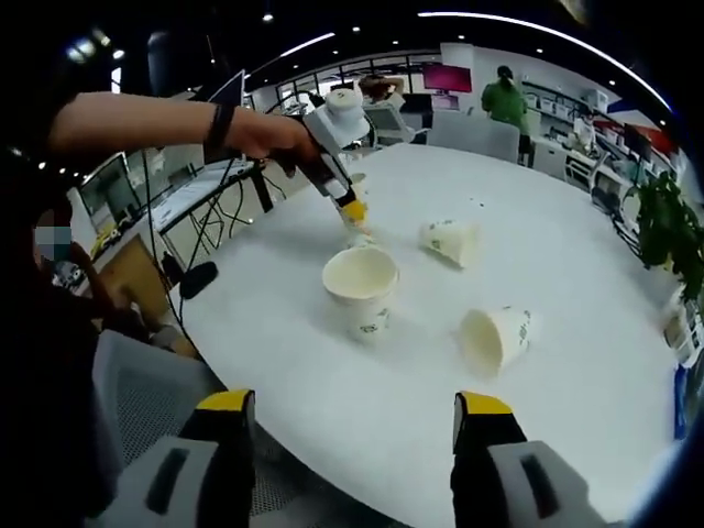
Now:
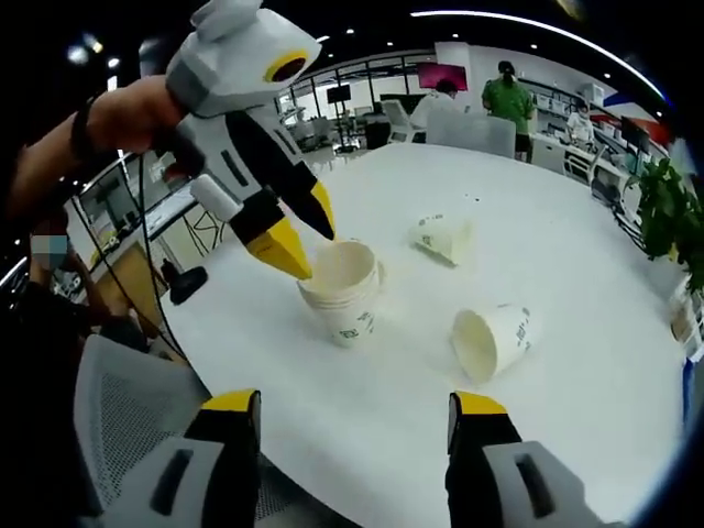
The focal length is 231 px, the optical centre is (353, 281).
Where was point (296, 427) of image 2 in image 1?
[315, 419]
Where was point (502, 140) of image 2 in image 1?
[505, 144]
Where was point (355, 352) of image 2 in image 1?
[371, 347]
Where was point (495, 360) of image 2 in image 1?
[500, 358]
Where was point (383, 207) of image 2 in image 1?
[392, 209]
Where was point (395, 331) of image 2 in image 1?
[407, 328]
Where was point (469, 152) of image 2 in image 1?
[473, 155]
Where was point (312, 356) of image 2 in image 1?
[330, 351]
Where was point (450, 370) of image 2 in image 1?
[457, 366]
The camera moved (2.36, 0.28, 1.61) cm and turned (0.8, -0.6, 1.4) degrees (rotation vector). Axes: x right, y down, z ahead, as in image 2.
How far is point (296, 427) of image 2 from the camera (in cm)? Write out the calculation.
Same point in image 1: (315, 419)
Lens distortion: too large to triangulate
Estimated depth ≈ 19.3 cm
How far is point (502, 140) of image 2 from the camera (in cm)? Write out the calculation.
Same point in image 1: (505, 144)
Lens distortion: too large to triangulate
Estimated depth ≈ 71.9 cm
